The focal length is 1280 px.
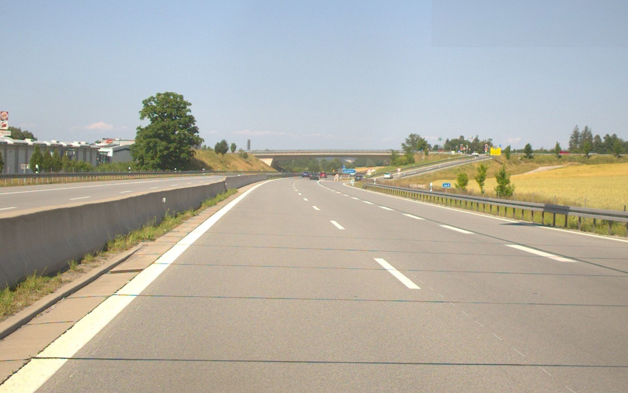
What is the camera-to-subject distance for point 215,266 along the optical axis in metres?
19.7

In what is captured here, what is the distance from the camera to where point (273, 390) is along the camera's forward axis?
886cm

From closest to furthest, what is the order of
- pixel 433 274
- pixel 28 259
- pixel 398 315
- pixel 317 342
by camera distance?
pixel 317 342 → pixel 398 315 → pixel 28 259 → pixel 433 274

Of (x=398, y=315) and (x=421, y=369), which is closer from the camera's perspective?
(x=421, y=369)

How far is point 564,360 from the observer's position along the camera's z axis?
10.7 m

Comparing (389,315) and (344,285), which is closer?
(389,315)

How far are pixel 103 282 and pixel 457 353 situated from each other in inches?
296

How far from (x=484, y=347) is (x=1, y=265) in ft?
19.8

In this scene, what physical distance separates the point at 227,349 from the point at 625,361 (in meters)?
3.36

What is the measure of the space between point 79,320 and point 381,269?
8.11 meters

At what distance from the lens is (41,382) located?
9.06 m

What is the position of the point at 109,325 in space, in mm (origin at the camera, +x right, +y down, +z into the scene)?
(-1975, 1228, 12359)

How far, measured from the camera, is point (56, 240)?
17946 mm

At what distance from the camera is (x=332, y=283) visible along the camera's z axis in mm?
17506

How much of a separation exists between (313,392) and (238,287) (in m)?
7.70

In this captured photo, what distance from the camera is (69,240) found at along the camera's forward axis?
1892 cm

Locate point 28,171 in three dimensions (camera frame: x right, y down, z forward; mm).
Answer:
(-17133, -1511, 76755)

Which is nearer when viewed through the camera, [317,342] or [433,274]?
[317,342]

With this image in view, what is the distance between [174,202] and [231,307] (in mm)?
20934

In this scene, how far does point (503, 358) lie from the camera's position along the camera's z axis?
10681 mm

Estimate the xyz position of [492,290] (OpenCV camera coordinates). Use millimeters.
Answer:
(2382, 1243, 17143)

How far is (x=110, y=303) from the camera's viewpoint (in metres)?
14.3

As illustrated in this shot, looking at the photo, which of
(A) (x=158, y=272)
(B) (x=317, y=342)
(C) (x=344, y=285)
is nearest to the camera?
(B) (x=317, y=342)
